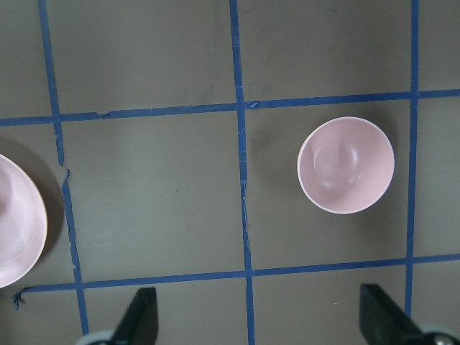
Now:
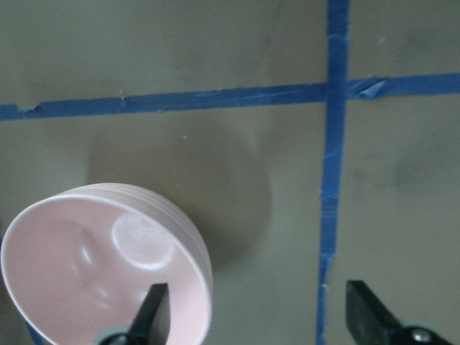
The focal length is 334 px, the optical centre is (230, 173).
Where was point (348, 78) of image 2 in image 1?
[244, 101]
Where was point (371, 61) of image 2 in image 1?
[251, 94]
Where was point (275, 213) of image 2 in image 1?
[219, 161]
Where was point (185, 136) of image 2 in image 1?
[178, 126]
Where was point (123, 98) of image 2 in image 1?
[151, 109]
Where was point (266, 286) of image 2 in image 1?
[216, 202]
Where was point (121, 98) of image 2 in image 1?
[150, 109]
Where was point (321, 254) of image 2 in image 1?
[241, 181]
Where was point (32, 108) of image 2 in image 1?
[105, 114]
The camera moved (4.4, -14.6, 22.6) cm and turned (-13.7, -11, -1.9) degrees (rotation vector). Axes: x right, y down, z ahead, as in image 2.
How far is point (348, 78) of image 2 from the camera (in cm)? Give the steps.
Match in image 1: (244, 101)
Lens distortion: small
Corrected for the turn = (244, 101) rotated by (13.7, 11, 1.9) degrees = (318, 9)
Shift in y = 9 - 78 = -69 px
Pixels from centre = 9 - 173 = -164 px
Depth = (focal length × move down - pixels from centre × move ahead) / shift = (334 × (-14.6) - (-164) × 22.6) / (-69) = (-4876.4 - (-3706.4)) / (-69) = -1170 / (-69) = 17.0 cm
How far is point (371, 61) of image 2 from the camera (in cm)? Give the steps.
Match in image 1: (251, 94)
Lens distortion: small
Corrected for the turn = (251, 94) rotated by (13.7, 11, 1.9) degrees = (327, 0)
Shift in y = 0 - 61 = -61 px
Pixels from centre = 0 - 173 = -173 px
Depth = (focal length × move down - pixels from centre × move ahead) / shift = (334 × (-14.6) - (-173) × 22.6) / (-61) = (-4876.4 - (-3909.8)) / (-61) = -966.6 / (-61) = 15.8 cm
